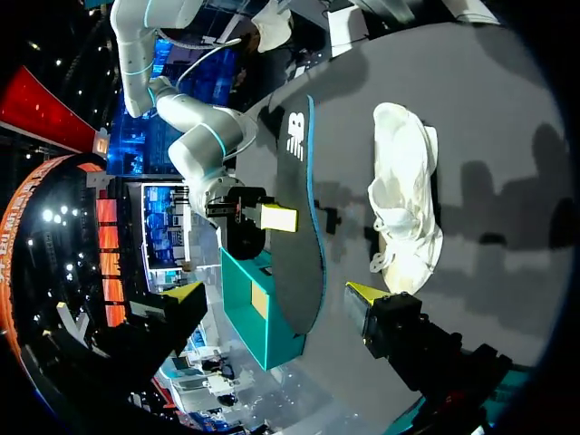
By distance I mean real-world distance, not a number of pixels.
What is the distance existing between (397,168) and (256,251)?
0.237 meters

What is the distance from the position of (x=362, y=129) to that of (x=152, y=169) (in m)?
2.205

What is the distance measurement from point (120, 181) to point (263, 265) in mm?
6340

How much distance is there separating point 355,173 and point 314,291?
0.943ft

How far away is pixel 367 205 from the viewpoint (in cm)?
35.2

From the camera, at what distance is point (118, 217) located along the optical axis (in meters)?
4.321

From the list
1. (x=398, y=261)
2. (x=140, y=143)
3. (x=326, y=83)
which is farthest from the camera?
(x=140, y=143)

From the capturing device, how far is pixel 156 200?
484.7 cm

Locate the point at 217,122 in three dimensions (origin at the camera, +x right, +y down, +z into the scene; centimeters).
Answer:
(-13.7, -19.6, 35.1)

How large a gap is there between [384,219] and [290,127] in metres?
0.139

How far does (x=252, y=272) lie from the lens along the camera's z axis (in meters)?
0.500

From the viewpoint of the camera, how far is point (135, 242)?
4688 mm

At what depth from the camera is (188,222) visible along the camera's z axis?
217.12 inches

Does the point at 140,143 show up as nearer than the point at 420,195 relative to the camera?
No

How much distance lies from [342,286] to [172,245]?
609.8cm

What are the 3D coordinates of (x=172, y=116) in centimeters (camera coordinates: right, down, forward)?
(-28.5, -25.8, 38.4)

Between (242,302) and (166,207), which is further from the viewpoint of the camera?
(166,207)

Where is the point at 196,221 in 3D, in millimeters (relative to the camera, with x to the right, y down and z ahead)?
(-2557, 137, 5226)

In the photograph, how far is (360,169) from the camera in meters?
0.363

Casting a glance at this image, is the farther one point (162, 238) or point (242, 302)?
point (162, 238)

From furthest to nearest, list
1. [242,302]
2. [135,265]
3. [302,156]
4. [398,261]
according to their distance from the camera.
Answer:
1. [135,265]
2. [242,302]
3. [398,261]
4. [302,156]

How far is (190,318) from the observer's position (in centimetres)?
7.8

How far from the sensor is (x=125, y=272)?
175.71 inches
